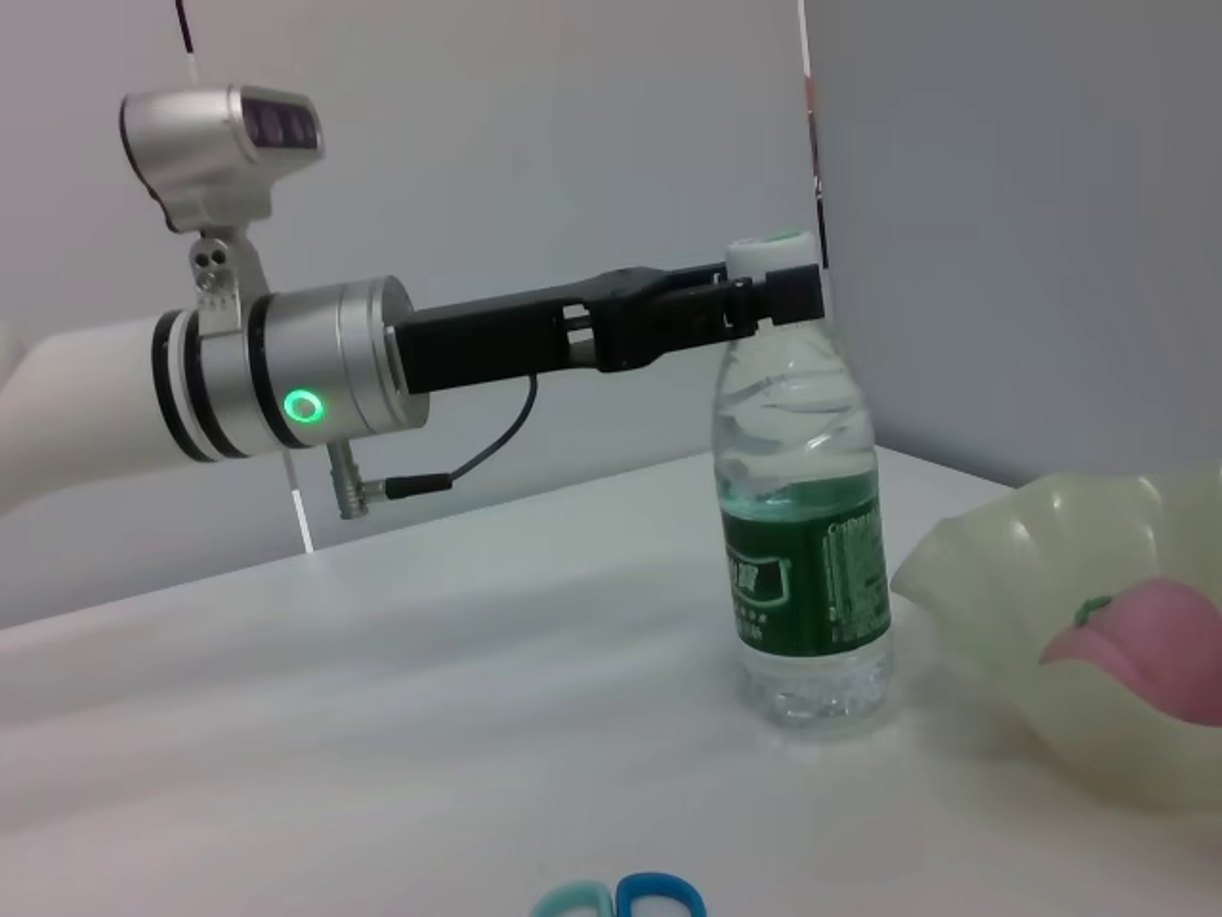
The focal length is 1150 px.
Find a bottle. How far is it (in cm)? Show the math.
Position in the image: (795, 459)
Edges: (781, 328), (823, 723)
Apparent size = √((823 - 781)² + (723 - 328)²) = 397 px
Physical size ≈ 14.8 cm
Depth = focal length × physical size / apparent size = 1150 × 14.8 / 397 = 42.9 cm
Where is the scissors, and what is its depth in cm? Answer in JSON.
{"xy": [652, 887], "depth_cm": 35.3}
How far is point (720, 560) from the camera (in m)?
0.61
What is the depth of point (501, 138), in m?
0.76
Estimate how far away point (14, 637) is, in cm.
66.0
